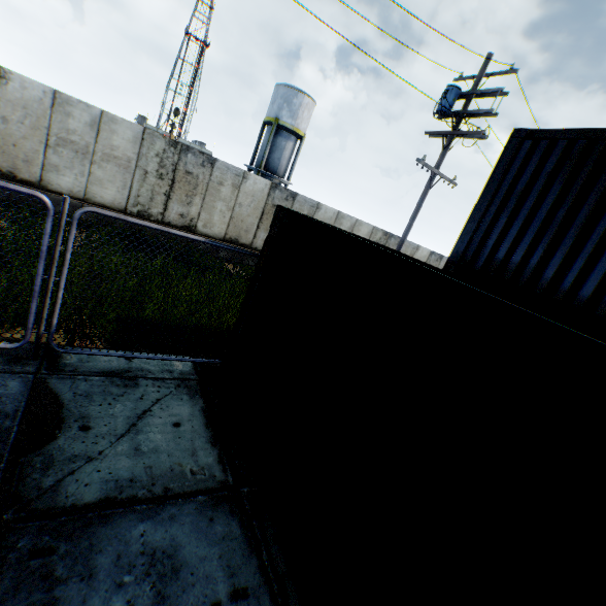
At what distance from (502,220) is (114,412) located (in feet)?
23.7

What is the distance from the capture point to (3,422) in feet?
11.0

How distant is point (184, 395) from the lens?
190 inches

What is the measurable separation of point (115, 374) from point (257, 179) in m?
10.4

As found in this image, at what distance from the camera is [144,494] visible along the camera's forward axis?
3252mm

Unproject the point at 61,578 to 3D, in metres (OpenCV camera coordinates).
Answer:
(-1.78, 2.02, 2.43)

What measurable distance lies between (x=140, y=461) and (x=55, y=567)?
113 centimetres

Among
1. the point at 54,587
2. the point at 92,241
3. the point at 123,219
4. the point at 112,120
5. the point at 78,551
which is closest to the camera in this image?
the point at 54,587

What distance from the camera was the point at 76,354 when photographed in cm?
453

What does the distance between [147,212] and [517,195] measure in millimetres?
11262

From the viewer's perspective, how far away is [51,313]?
5.27m

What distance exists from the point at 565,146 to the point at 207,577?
7915 mm

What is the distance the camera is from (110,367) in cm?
477

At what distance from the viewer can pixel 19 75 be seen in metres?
8.91

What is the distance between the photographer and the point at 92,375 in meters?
4.47

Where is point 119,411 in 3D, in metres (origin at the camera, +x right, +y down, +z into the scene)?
(-2.28, 1.34, 4.07)

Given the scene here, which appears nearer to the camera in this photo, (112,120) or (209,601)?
(209,601)

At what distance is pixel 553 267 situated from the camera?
18.4 feet

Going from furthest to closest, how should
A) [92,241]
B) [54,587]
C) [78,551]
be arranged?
1. [92,241]
2. [78,551]
3. [54,587]

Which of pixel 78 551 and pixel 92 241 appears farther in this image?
pixel 92 241

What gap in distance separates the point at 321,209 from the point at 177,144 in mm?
6525

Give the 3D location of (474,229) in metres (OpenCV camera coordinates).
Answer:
(3.50, -1.52, 6.79)

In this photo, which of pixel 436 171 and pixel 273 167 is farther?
pixel 273 167
